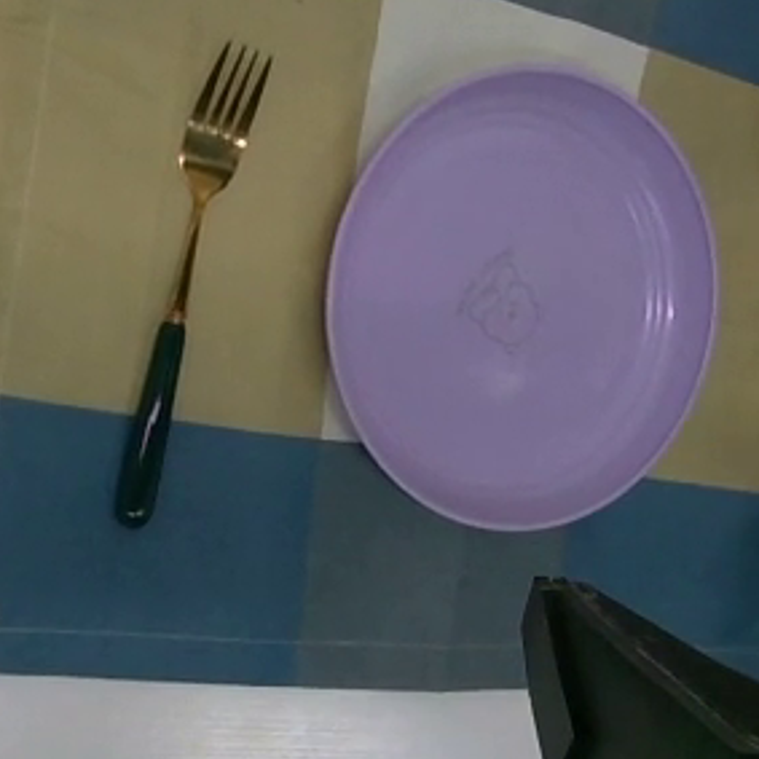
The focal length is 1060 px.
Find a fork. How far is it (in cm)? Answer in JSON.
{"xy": [218, 127], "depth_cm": 41.4}
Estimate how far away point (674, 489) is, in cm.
53.0
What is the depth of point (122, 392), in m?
0.418
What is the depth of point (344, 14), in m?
0.424
